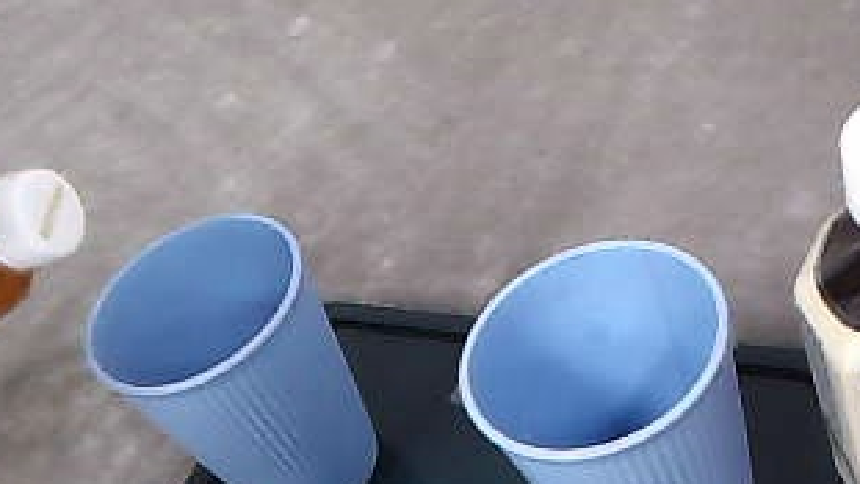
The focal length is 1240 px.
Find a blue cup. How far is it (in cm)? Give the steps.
Position in the image: (208, 330)
Edges: (148, 415), (335, 339)
Span in pixels = sqrt((335 - 148)**2 + (415 - 339)**2) = 202 px
Real span ~ 7.1 cm
Distance = focal length * real span / span in pixels = 1240 * 7.1 / 202 = 43.6 cm
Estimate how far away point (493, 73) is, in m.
0.653
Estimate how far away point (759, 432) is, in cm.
45.3
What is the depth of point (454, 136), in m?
0.628
